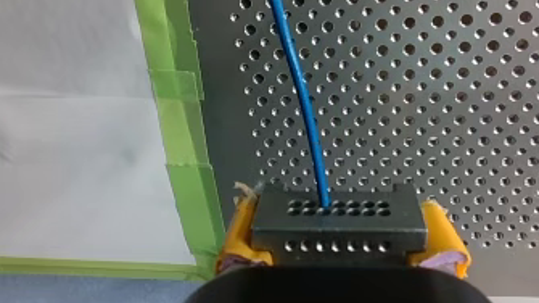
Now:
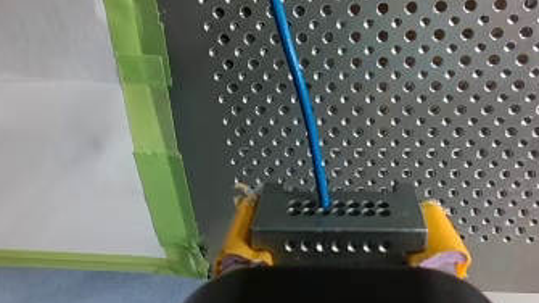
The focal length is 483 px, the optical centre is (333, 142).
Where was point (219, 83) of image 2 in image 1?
[250, 96]
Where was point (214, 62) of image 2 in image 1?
[245, 76]
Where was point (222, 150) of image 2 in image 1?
[252, 161]
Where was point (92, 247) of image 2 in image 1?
[125, 255]
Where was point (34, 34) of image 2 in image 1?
[72, 53]
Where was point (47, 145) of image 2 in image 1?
[83, 159]
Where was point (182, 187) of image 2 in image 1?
[213, 197]
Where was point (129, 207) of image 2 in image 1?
[161, 216]
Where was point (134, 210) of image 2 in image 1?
[166, 219]
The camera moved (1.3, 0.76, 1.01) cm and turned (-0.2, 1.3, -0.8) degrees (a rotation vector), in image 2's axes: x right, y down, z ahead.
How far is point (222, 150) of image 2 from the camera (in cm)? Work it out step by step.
In image 1: (252, 161)
Lens distortion: small
Without the rotation = (252, 161) rotated by (0.2, -1.3, 0.8) degrees = (240, 158)
Shift in x = 240 - 222 = 18 px
Pixels from centre = 240 - 333 = -93 px
Depth = (focal length * move right - pixels from centre * move ahead) / shift = (483 * 1.3 - (-93) * 1.01) / 18 = (627.9 - (-93.93)) / 18 = 721.83 / 18 = 40.1 cm
